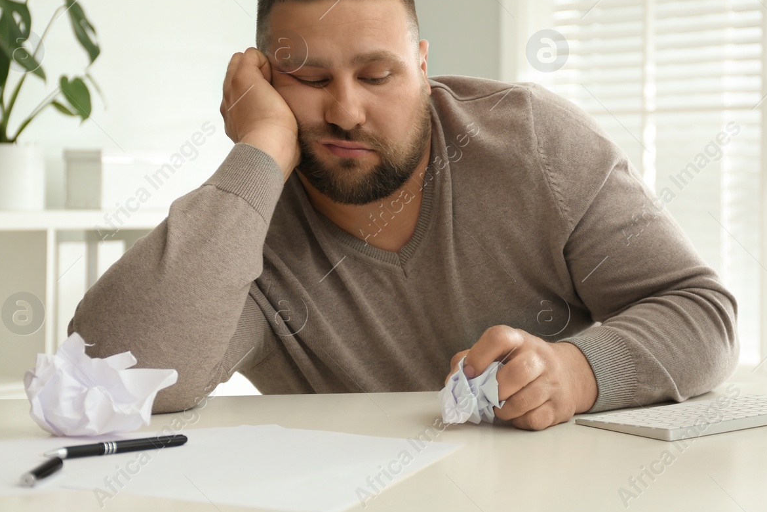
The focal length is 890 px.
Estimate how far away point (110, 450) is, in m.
0.75
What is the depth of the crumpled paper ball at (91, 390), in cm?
83.4
